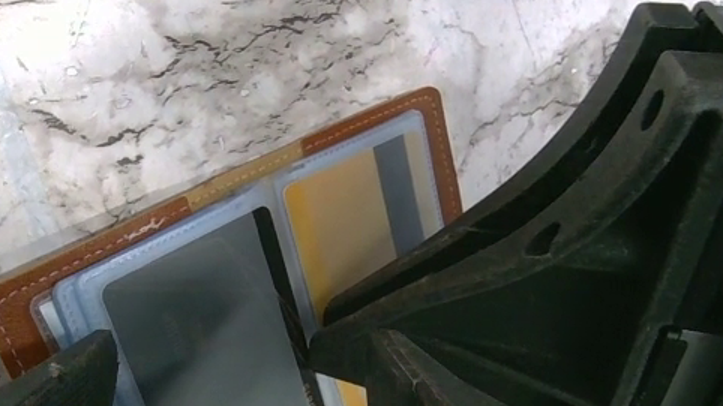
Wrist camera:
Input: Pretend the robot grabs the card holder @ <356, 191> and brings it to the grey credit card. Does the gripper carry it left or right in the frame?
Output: left
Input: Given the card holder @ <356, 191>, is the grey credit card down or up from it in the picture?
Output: down
